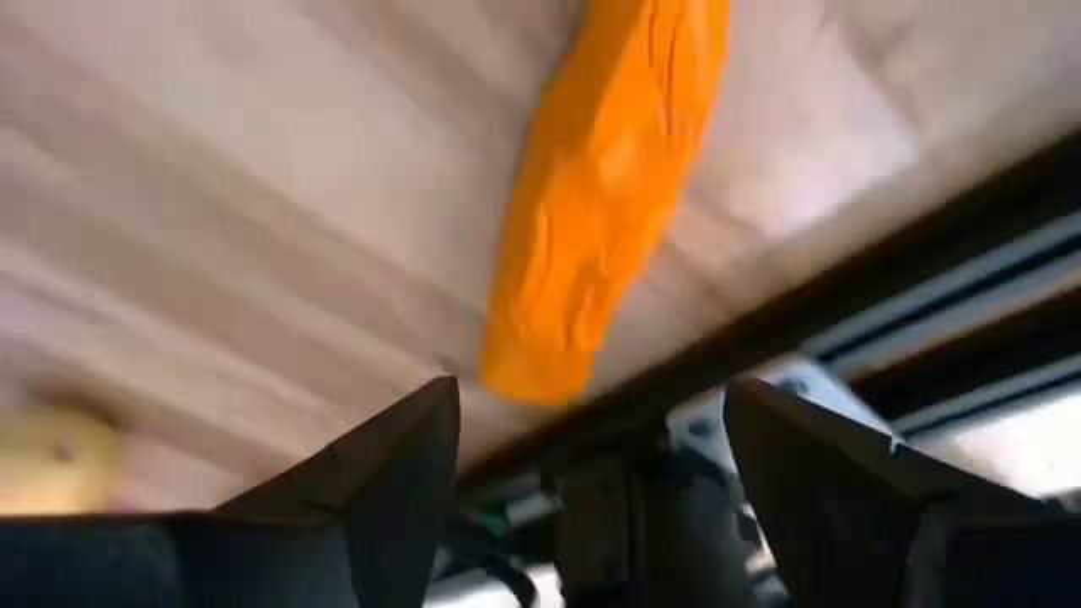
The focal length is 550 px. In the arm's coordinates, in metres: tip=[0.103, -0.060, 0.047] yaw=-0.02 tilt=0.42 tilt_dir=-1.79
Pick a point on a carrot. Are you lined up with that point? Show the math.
Carrot: pixel (603, 178)
Where the gripper would land: (604, 273)
Gap right in the image ≈ -0.001 m
Gap up in the image ≈ 0.025 m
Image right, in the arm's axes = (cos(yaw), sin(yaw)) = (cos(-0.02), sin(-0.02)) = (1.000, -0.020)
Image up, in the arm's axes = (-sin(yaw), cos(yaw)) = (0.020, 1.000)
Move = gap right * image right + gap up * image up = -0.001 * (1.000, -0.020) + 0.025 * (0.020, 1.000) = (-0.001, 0.025) m
Goal = tip + move = (0.103, -0.060) + (-0.001, 0.025) = (0.102, -0.035) m
Distance to move = sqrt((-0.001)^2 + 0.025^2) = 0.025 m
Lined up (within 0.02 m)? 0.025 >= 0.02, so no
